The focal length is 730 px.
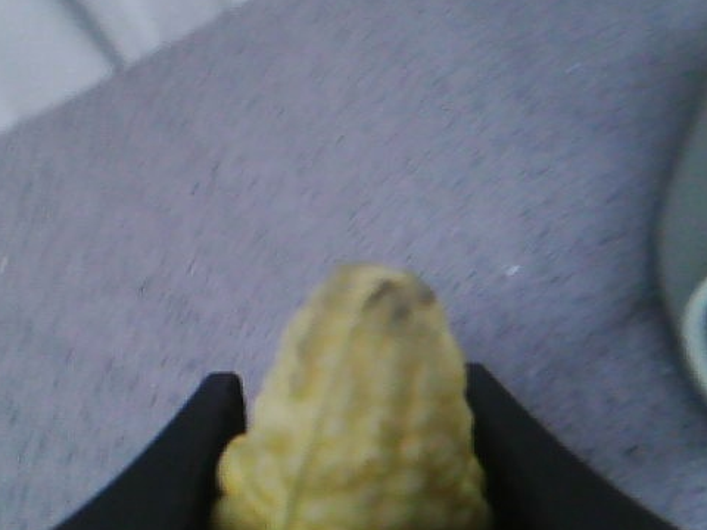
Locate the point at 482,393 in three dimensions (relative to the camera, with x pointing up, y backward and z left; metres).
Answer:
(-0.019, -0.107, -0.019)

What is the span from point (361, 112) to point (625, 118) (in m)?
0.15

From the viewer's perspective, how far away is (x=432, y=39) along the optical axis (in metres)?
0.47

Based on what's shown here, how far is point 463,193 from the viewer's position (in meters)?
0.41

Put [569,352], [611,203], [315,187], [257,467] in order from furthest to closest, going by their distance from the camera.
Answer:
[315,187]
[611,203]
[569,352]
[257,467]

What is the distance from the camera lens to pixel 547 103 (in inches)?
16.84

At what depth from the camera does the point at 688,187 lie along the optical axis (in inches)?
11.70

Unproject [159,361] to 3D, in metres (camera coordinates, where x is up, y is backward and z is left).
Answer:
(-0.053, -0.404, 0.107)

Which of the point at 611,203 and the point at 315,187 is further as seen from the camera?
the point at 315,187

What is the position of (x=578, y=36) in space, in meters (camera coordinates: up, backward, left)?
(0.141, -0.444, -0.138)

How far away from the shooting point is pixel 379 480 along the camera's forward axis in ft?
0.29

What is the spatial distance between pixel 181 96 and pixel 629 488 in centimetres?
35.5

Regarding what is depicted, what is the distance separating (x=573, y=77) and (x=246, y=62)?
0.699 ft

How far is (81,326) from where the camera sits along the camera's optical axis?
0.42 m

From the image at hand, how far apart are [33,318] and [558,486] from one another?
408 millimetres

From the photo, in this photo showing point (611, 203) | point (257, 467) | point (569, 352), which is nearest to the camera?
point (257, 467)

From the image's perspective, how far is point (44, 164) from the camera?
0.48 m

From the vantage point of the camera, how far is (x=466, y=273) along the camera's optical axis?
0.39 m

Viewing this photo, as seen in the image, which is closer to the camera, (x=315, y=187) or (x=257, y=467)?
(x=257, y=467)

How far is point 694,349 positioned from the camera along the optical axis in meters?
0.24

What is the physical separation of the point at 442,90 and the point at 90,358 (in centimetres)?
26.2

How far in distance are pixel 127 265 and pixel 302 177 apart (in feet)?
0.39

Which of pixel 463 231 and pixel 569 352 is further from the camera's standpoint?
pixel 463 231
